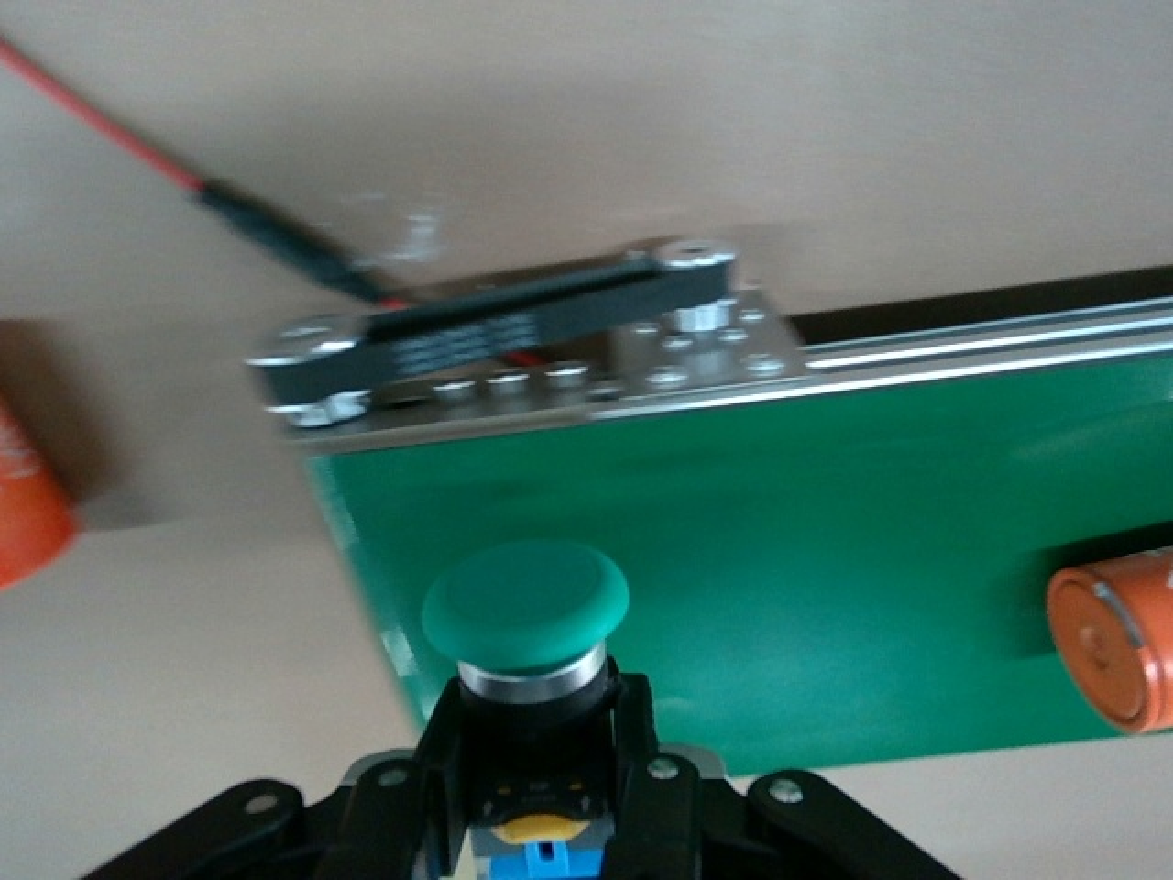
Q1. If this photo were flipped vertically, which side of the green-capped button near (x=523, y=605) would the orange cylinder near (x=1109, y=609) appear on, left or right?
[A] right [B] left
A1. [A]

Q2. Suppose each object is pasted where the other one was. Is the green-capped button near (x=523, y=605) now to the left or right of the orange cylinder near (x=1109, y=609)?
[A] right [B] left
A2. [A]

